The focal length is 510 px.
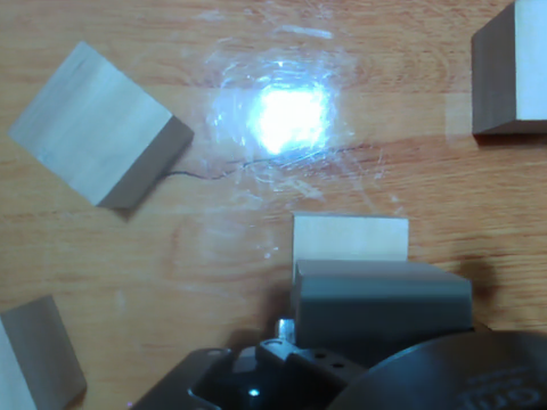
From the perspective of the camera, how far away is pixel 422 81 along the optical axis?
0.314m

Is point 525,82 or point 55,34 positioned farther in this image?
point 55,34

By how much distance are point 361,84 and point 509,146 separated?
0.098 m

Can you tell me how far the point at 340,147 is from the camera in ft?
1.032

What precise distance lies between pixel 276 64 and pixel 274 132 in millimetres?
42

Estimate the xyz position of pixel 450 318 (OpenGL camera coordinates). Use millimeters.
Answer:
(54, -35, -157)

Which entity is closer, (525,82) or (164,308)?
(525,82)

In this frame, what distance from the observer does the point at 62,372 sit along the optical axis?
0.967ft

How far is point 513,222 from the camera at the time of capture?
0.314 m

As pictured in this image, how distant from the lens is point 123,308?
1.040 feet

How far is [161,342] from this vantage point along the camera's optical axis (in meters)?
0.317

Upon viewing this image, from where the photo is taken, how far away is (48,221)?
31.7 cm

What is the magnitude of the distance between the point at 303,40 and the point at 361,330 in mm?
211

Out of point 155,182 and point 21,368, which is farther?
point 155,182

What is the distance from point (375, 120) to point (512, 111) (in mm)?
80

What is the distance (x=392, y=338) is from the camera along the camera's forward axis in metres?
0.156

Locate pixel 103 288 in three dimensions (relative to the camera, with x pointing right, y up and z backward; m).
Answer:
(-0.104, -0.051, -0.317)

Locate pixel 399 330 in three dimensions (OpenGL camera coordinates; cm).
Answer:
(3.8, -3.8, -15.6)

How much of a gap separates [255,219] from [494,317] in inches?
6.25

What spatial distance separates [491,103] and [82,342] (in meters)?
0.277

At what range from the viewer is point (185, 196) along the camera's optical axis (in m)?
0.316
